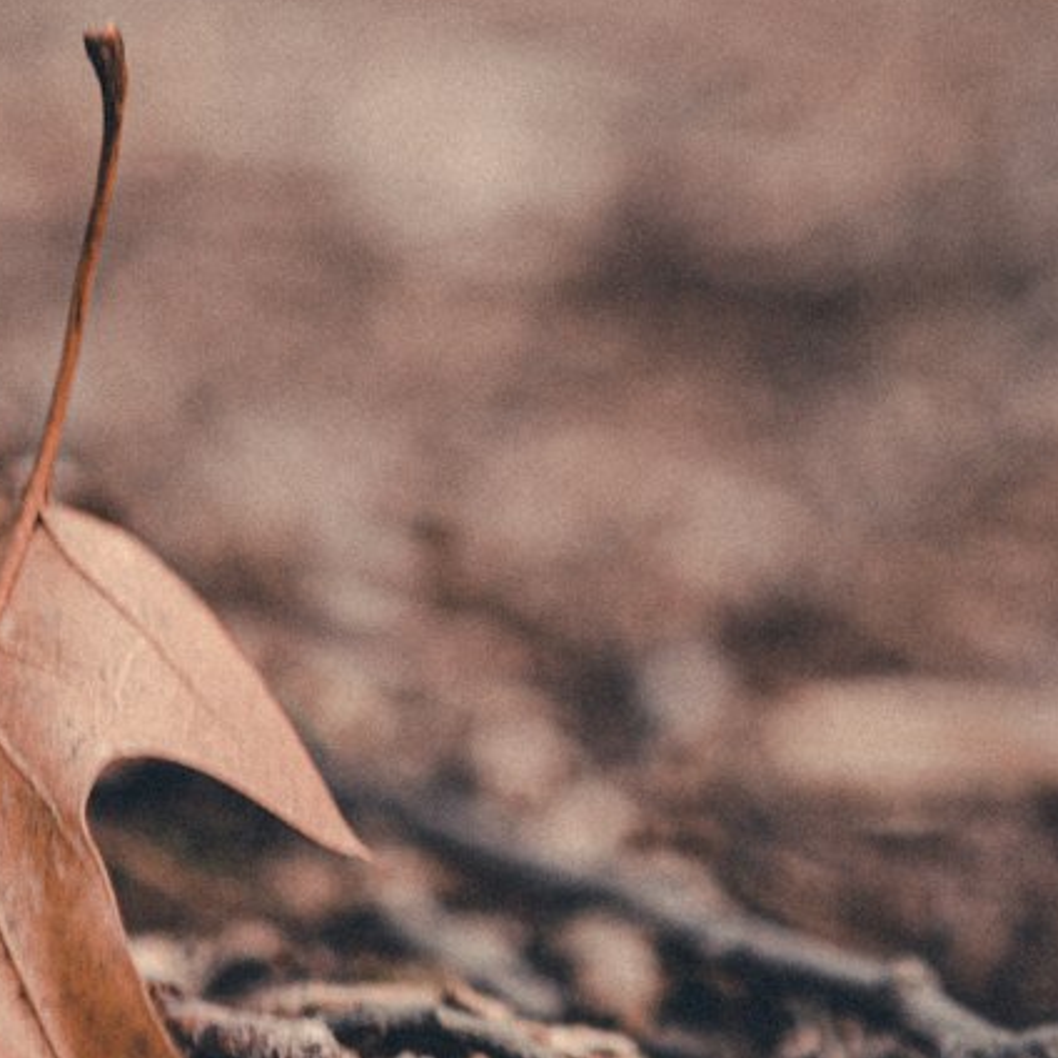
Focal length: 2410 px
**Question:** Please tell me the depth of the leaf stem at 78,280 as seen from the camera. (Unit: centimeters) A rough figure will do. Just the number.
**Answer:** 18

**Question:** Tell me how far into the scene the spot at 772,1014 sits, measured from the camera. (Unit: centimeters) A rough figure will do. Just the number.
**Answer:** 23

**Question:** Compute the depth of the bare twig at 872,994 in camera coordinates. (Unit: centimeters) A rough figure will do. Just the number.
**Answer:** 22

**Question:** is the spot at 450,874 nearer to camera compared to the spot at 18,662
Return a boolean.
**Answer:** false

